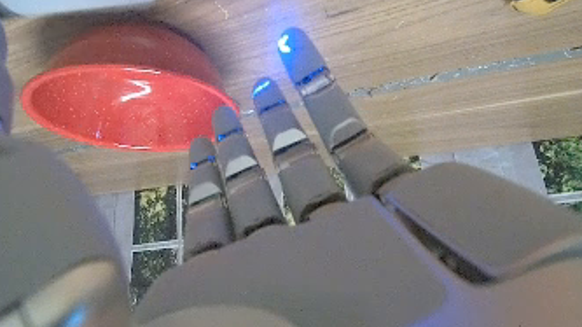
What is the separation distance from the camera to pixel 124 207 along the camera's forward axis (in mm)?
802

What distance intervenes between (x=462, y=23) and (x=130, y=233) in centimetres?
70.3

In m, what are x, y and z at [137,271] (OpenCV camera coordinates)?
(-0.308, 0.197, 0.760)

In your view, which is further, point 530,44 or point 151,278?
point 151,278

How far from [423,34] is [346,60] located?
6.4cm

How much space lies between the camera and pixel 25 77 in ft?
1.09

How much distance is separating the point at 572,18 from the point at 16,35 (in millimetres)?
417

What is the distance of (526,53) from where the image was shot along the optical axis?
35.4 centimetres

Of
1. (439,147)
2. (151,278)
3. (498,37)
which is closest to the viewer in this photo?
(498,37)

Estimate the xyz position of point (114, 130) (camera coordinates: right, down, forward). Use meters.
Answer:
(-0.167, -0.029, 0.352)

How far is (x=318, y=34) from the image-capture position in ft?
0.99

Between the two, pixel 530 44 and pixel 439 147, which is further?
pixel 439 147

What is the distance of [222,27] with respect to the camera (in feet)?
0.93

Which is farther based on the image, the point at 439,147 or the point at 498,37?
the point at 439,147

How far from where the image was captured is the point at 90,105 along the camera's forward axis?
0.32m

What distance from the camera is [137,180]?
0.71 m

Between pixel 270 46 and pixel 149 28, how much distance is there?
0.10 m

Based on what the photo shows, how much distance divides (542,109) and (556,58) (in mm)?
131

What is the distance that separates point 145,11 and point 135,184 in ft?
1.77

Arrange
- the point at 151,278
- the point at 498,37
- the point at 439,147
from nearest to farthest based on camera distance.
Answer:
the point at 498,37 → the point at 439,147 → the point at 151,278

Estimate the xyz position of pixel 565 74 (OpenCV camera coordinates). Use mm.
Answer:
(256, -79, 395)

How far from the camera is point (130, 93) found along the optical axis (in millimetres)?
345

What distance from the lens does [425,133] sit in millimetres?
539
